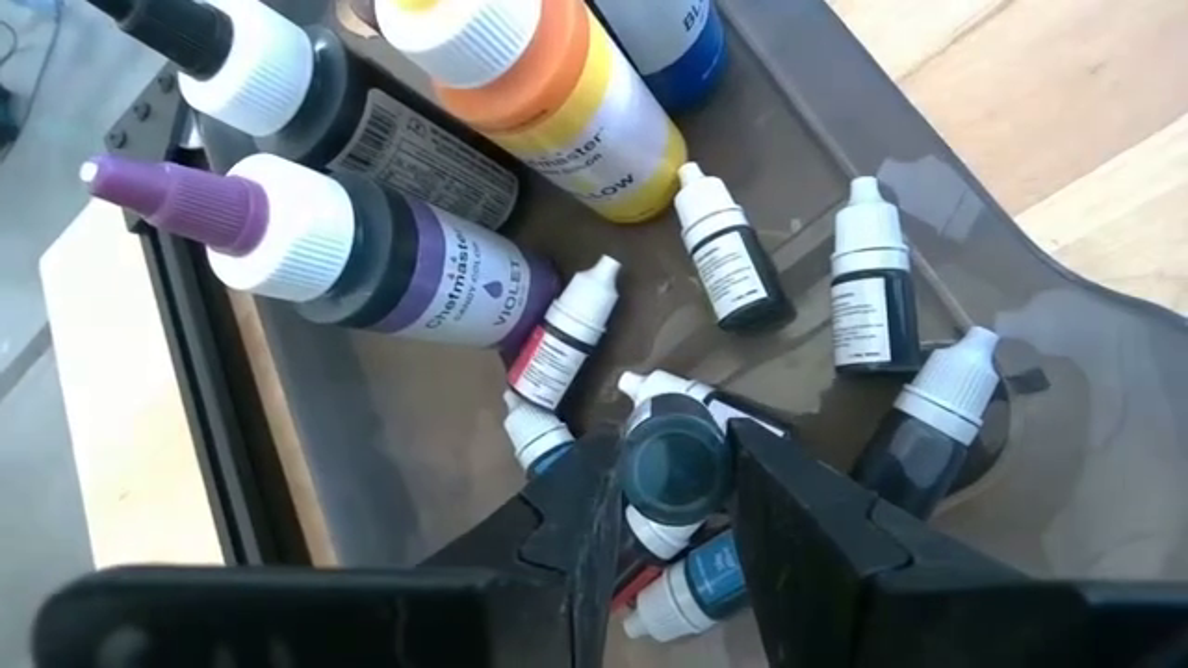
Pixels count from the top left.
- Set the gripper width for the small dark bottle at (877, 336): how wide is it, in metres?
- 0.017 metres or so.
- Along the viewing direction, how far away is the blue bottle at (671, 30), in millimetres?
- Roughly 156 millimetres.
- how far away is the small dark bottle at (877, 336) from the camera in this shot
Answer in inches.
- 5.5 inches, roughly.
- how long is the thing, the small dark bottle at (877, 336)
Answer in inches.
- 1.9 inches.
